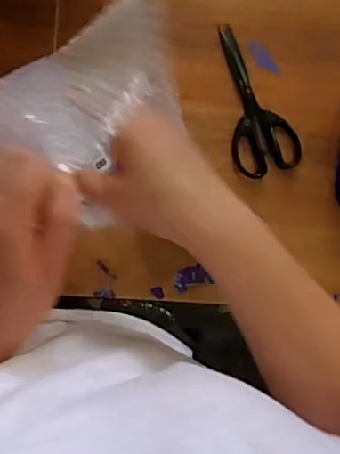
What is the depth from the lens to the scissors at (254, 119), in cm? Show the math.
Edge pixels: (219, 25), (266, 174)
Physical size across the line of sight ≈ 19.8 cm
Apparent size = √((266 - 219)² + (174 - 25)²) = 156 px
Focal length ≈ 530 px
Depth = focal length · physical size / apparent size = 530 · 19.8 / 156 = 67.3 cm
